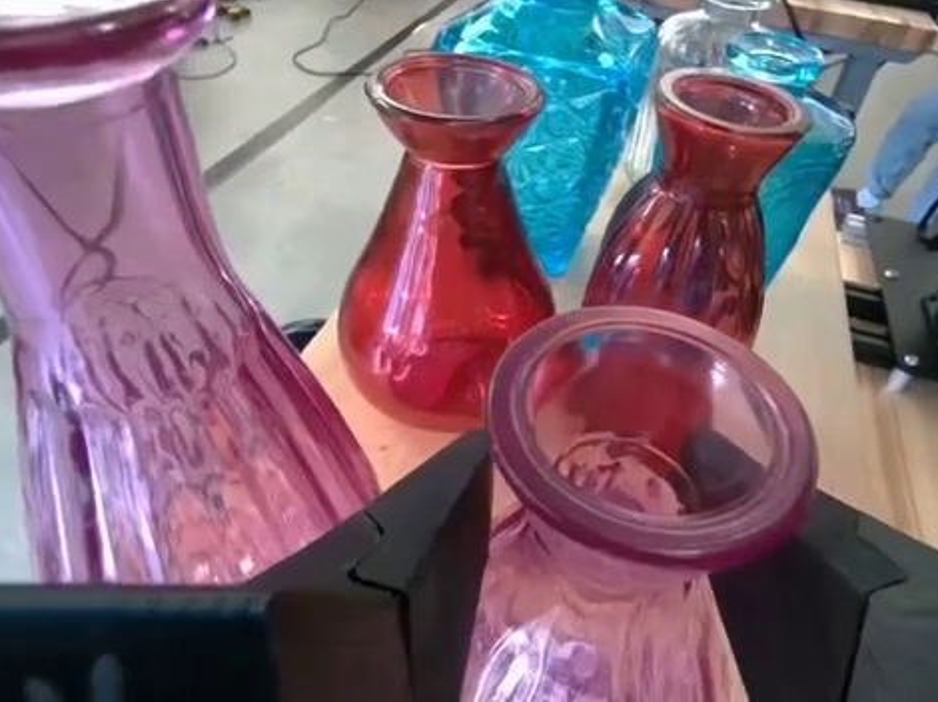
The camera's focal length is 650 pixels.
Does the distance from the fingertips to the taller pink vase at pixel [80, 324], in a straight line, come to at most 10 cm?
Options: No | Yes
Yes
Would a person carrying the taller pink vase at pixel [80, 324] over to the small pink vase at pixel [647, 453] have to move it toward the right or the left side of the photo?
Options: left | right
right
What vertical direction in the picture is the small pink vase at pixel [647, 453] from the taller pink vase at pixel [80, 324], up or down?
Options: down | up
down
